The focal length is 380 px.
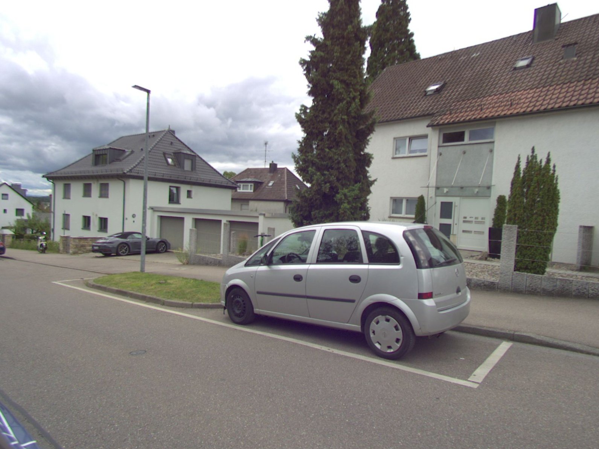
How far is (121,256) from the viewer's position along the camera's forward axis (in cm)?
2067

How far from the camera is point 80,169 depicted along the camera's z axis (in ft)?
116

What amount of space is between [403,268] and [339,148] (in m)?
8.80

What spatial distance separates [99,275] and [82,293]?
425 centimetres

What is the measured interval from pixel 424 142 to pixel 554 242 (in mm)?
8901

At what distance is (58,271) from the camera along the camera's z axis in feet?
53.0

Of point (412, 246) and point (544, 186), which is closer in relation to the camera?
point (412, 246)

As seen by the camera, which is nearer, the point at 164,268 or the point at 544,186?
the point at 544,186

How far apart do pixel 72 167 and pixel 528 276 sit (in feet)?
133

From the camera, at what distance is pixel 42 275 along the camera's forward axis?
14.4 meters

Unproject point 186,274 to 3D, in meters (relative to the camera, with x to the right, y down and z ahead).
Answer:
(-3.84, 1.67, 12.69)

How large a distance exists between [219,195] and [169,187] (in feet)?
18.1

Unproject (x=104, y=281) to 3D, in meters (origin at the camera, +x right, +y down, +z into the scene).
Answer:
(-5.95, 1.69, 11.41)

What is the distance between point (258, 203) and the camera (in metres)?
43.7

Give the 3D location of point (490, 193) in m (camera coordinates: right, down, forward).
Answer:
(7.13, -1.13, 14.08)

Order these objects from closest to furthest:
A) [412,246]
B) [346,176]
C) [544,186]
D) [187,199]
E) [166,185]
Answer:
[412,246] < [544,186] < [346,176] < [166,185] < [187,199]

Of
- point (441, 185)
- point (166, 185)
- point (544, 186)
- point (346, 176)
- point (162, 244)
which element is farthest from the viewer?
point (166, 185)

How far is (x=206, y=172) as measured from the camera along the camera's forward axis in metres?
35.6

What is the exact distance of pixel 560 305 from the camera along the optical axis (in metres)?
6.86

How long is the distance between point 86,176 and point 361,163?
2772 centimetres

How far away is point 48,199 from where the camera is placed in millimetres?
37292

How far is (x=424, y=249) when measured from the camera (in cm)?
433
